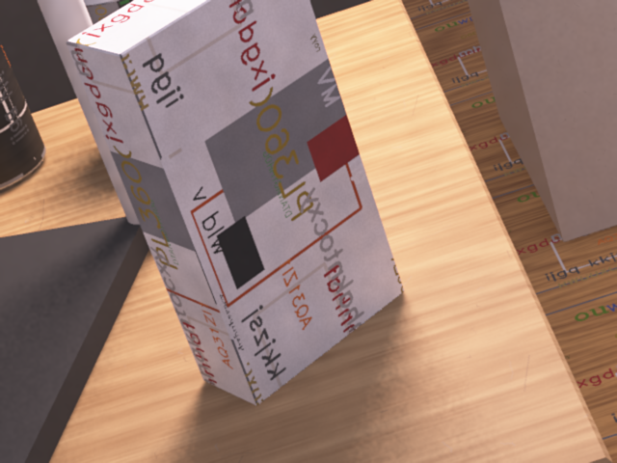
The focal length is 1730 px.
dist the box located at 241,179 to the point at 495,157? In inches, please. Digits only.
=> 74.3
What's the straight distance from the point at 239,340 over to the point at 301,242? In inches, please. Digits only.
=> 2.0
What's the distance to the point at 419,142 from the camera position? In inches, please. Digits only.
=> 36.8
Tell me if the box located at 241,179 is nearer to the camera than 71in. Reply YES or NO.
=> YES
Which one is closer up, the point at 106,158 or the point at 129,167?
=> point at 129,167
Farther one, the point at 239,340 or the point at 495,157?
=> point at 495,157
What's the as-the-crow-flies distance from the point at 129,167 to the point at 106,158? In inches, please. Digits only.
=> 6.7
is the point at 301,242 closer than 20in to the camera
Reply YES or NO.
=> NO
